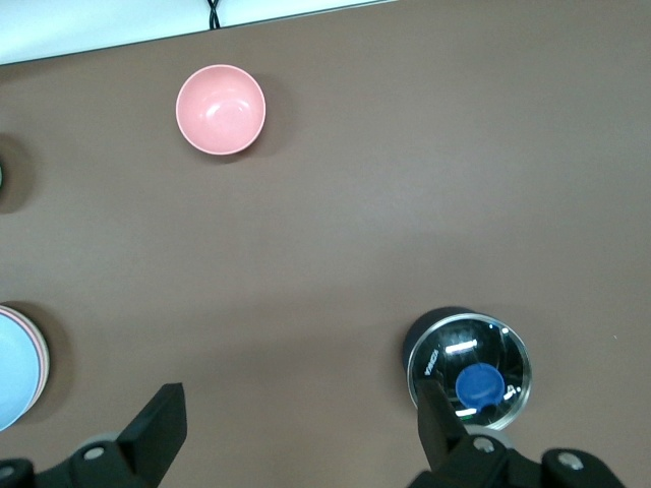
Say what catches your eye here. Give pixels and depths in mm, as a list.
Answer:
- blue plate (13, 368): 628 mm

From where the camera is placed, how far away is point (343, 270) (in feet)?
2.091

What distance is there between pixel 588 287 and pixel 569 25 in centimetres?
41.9

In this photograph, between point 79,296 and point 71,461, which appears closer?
point 71,461

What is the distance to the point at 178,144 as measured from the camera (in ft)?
2.112

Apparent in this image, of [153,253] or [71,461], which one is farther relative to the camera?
[153,253]

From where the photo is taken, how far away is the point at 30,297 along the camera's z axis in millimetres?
653

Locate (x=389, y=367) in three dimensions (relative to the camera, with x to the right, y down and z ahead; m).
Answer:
(0.098, 0.197, 0.634)

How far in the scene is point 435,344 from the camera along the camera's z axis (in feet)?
1.718

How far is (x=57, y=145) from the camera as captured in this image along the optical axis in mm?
650

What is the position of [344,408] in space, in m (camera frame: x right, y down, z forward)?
(0.026, 0.265, 0.638)

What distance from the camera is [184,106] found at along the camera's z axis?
0.618 m

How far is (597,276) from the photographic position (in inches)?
24.53

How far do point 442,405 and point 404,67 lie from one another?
0.616 meters

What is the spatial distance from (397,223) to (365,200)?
0.062m

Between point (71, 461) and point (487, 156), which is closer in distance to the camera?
point (71, 461)

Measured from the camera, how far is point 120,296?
64.8 cm

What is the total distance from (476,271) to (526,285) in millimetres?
82
